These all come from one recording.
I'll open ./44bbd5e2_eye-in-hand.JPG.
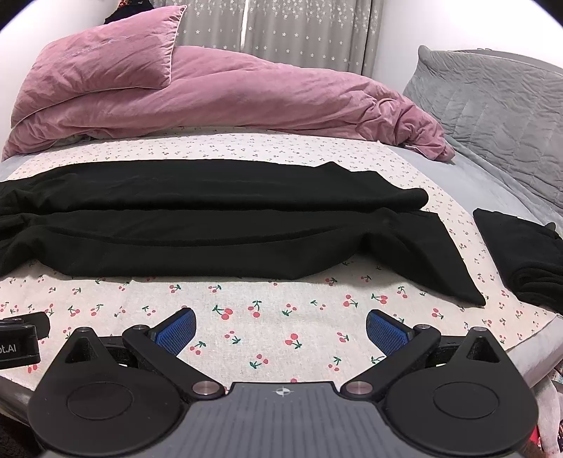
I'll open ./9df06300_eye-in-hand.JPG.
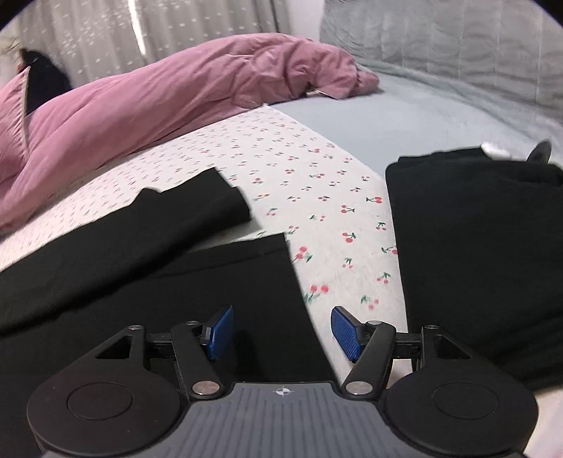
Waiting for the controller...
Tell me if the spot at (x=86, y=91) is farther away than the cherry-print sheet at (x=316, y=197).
yep

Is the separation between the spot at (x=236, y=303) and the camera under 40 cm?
yep

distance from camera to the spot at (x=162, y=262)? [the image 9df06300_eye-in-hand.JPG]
~22.1 cm

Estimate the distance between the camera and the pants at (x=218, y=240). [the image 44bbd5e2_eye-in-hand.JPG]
~26.9 cm

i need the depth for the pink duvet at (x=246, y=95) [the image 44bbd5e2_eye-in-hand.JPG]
~63.8 cm

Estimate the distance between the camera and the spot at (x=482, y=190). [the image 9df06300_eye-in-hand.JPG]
~16.1 cm

